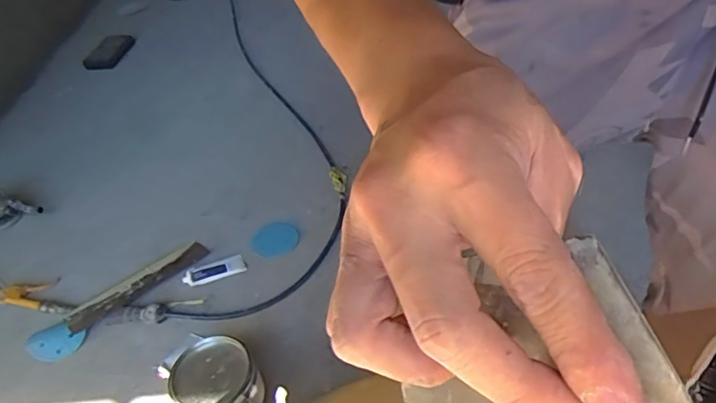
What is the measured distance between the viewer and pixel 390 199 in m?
0.16

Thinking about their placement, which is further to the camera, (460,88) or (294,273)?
(294,273)

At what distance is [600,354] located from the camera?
13.8 centimetres

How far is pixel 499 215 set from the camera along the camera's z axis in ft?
0.49

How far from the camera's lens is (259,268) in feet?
3.99

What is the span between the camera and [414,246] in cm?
15.7

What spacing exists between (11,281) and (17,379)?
0.30 m

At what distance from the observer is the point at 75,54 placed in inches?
82.21

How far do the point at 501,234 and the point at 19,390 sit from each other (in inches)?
44.51

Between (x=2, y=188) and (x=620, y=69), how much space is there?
56.81 inches

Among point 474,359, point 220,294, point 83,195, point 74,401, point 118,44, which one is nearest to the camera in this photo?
point 474,359

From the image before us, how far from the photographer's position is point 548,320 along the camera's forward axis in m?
0.14

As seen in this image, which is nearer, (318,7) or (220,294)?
(318,7)

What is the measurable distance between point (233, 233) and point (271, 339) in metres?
0.34

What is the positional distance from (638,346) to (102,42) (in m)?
2.39

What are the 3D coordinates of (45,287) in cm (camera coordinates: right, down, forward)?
(-70.0, 19.2, 119.3)

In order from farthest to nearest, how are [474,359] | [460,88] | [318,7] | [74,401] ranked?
[74,401], [318,7], [460,88], [474,359]

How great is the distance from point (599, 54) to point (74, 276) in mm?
1187

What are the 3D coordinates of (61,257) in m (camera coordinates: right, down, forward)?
(-0.707, 0.133, 1.268)

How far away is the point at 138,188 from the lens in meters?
1.51

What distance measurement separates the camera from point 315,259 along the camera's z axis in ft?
3.96

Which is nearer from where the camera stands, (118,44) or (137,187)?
(137,187)

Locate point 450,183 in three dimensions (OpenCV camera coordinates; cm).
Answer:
(2.7, -0.5, 15.3)
